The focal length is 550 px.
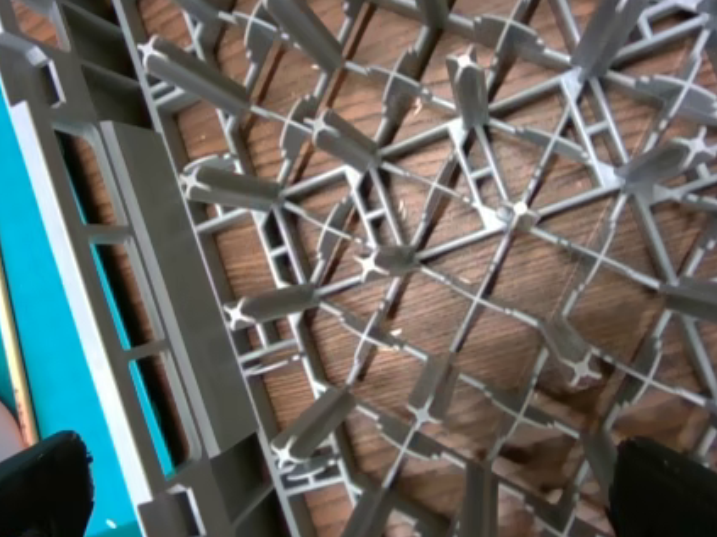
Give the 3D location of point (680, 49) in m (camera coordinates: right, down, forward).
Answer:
(0.138, -0.094, 0.235)

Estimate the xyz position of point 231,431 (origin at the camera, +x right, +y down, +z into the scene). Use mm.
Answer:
(-59, 75, 254)

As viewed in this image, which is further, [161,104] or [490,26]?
[161,104]

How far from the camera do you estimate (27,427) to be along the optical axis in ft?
1.06

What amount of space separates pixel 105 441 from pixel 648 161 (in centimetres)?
31.1

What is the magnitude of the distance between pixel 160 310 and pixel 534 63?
0.666ft

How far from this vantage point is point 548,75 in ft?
0.82

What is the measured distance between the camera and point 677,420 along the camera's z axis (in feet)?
0.80

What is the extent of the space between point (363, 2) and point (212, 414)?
0.21m

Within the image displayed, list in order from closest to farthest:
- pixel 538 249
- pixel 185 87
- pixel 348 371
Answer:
pixel 185 87
pixel 538 249
pixel 348 371

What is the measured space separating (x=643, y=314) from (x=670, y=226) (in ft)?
0.13

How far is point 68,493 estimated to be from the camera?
88mm

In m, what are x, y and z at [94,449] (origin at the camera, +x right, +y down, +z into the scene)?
(-0.156, 0.107, 0.321)

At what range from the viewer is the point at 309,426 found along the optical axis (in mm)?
217

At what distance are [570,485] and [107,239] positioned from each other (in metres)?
0.23

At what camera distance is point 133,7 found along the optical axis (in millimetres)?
298

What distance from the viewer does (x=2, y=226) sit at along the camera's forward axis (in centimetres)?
33.4

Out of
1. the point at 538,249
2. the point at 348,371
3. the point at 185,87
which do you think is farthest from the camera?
the point at 348,371

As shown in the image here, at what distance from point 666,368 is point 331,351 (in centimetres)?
15.4

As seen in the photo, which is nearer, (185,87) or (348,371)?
(185,87)

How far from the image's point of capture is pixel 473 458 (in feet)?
0.87

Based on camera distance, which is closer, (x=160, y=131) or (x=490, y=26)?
(x=490, y=26)

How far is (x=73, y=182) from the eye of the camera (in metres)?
0.32
